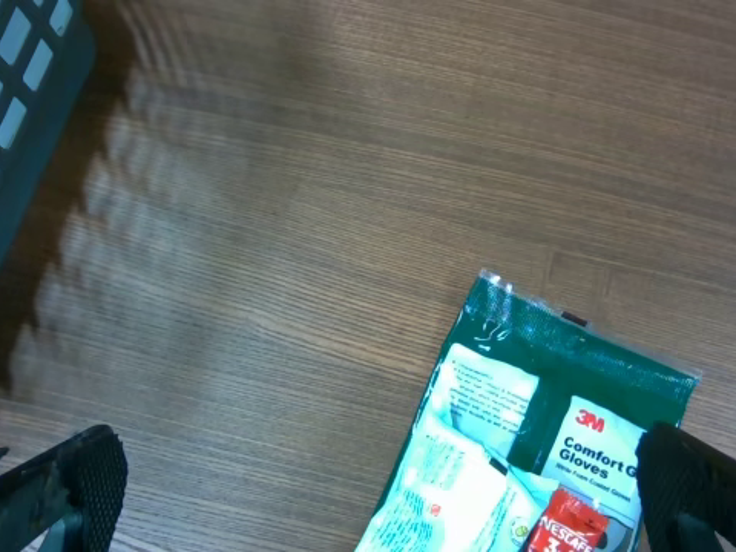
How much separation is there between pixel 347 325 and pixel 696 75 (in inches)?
11.83

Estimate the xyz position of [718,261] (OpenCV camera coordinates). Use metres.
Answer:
(0.222, -0.009, 0.306)

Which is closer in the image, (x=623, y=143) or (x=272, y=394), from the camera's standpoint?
(x=272, y=394)

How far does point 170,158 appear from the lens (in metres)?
0.323

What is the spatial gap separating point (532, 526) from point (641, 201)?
0.211m

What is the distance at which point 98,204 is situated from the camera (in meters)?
0.315

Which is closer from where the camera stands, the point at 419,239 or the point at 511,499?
the point at 511,499

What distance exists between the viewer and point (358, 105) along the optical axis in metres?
0.333

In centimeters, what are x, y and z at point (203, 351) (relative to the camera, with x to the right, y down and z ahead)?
(-9.6, 4.4, 29.2)

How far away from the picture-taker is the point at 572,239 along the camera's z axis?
31.0 cm

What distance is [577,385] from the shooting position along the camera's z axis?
27.5cm

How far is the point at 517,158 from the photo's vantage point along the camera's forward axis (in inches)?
12.74

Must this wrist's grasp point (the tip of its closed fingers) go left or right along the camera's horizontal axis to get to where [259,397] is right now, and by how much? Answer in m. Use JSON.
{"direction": "left", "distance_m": 0.064}

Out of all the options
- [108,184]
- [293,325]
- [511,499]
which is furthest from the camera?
[108,184]

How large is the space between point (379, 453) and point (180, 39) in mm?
303

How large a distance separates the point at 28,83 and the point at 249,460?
24.0cm

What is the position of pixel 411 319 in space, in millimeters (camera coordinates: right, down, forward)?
(26, 26, 297)

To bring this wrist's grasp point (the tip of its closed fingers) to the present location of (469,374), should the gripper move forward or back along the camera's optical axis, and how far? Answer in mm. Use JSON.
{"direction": "forward", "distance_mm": 183}

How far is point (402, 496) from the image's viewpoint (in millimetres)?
259

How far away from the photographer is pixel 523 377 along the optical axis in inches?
10.88

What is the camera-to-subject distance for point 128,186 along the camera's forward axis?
0.318 meters

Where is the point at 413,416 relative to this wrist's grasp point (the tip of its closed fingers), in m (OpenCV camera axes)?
(0.024, 0.046, 0.188)

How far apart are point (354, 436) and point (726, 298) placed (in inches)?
9.59

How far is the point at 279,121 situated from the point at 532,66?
17.8 cm

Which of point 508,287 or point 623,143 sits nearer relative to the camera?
point 508,287

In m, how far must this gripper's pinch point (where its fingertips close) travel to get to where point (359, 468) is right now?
0.195

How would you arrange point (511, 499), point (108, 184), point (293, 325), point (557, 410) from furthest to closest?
1. point (108, 184)
2. point (293, 325)
3. point (557, 410)
4. point (511, 499)
